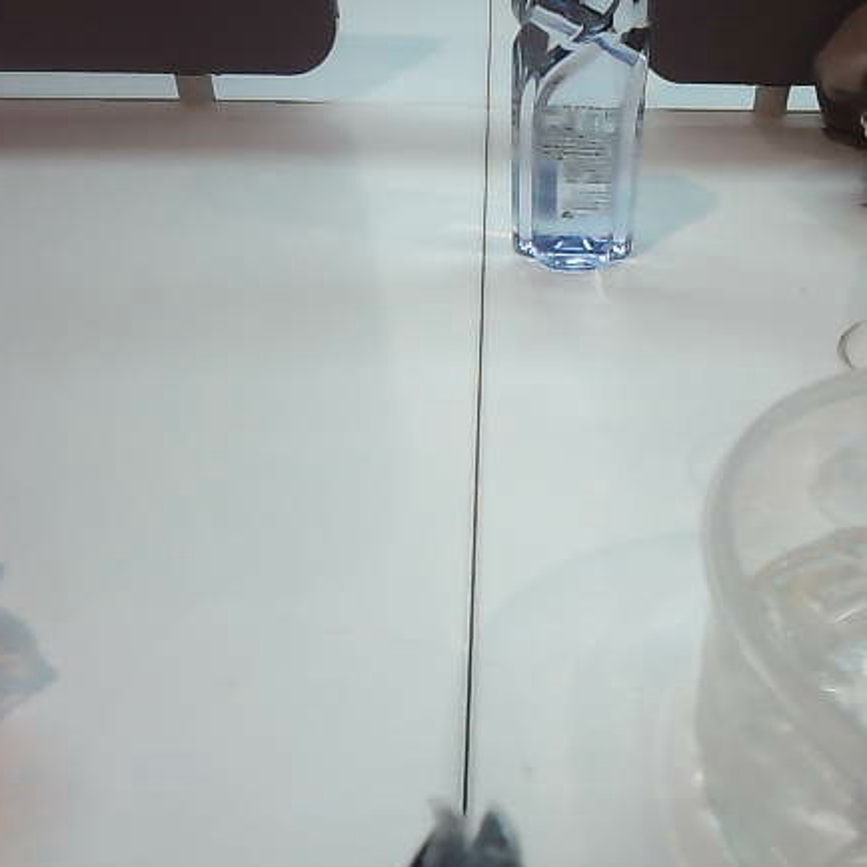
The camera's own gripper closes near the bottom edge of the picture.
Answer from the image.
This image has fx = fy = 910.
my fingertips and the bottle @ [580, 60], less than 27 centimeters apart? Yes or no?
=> No.
